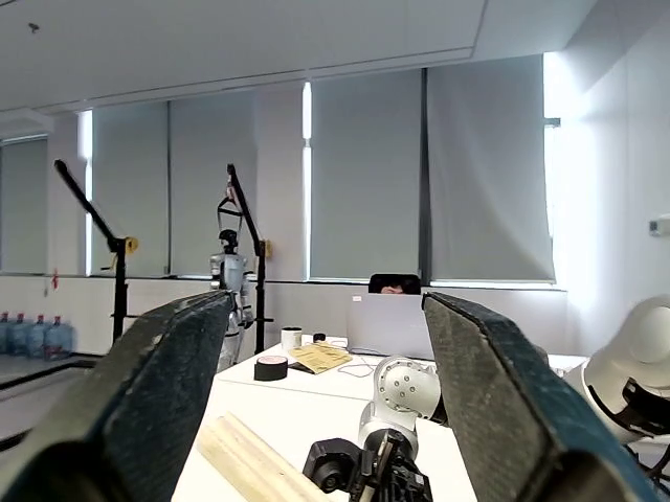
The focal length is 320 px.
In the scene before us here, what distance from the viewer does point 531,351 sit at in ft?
0.207

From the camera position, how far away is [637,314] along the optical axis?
0.243 m

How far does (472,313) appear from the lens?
7.5cm

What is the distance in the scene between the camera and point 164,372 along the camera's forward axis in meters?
0.063

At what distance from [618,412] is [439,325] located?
265 mm

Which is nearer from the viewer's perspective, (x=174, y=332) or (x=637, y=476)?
(x=637, y=476)

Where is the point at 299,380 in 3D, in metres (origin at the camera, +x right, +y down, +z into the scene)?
(-0.095, 0.289, 0.864)

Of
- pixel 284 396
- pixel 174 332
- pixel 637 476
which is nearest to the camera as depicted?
pixel 637 476

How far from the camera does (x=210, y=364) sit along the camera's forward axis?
0.277ft

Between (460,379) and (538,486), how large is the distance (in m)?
0.026

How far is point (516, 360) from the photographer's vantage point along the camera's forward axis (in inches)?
2.39

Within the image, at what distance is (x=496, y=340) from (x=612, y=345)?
0.277 meters

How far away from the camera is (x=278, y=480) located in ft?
0.856

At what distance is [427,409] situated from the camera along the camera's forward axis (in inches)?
13.42

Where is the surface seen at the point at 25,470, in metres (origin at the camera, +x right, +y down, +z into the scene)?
(-0.041, 0.026, 0.041)

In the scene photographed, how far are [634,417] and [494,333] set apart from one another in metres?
0.278

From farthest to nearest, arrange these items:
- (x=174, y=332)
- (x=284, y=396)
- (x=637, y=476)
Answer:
(x=284, y=396) → (x=174, y=332) → (x=637, y=476)

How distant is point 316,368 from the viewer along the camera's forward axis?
0.930 metres

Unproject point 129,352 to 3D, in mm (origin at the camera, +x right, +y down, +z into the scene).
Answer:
(-39, 15, 60)

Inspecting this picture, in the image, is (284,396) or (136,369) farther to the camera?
(284,396)

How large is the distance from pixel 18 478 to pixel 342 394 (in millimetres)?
792
